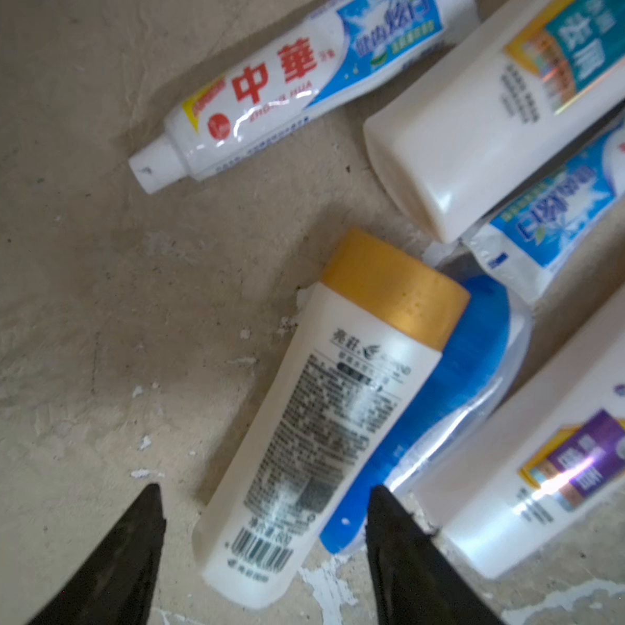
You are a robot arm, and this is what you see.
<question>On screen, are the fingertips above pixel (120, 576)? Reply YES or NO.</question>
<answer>YES</answer>
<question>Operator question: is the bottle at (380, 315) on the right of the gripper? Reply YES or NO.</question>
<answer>YES</answer>
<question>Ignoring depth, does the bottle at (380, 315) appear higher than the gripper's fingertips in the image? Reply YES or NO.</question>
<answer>YES</answer>
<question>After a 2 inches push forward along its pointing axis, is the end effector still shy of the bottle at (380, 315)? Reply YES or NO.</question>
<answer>NO</answer>
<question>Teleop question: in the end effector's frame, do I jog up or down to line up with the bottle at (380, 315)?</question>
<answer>up</answer>
